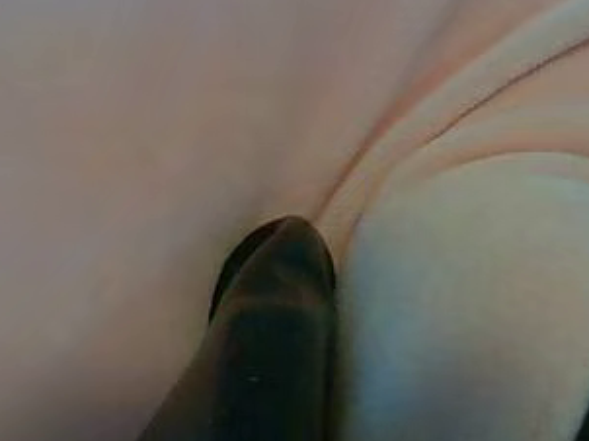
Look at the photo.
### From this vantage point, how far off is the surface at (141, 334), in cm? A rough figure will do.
9 cm.

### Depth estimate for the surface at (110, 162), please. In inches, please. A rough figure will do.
4 in.

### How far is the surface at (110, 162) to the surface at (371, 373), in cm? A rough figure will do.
4 cm.

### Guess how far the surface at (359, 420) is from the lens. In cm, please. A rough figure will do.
7 cm.

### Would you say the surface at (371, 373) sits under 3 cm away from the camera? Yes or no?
No.

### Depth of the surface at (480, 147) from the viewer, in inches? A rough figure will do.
4 in.

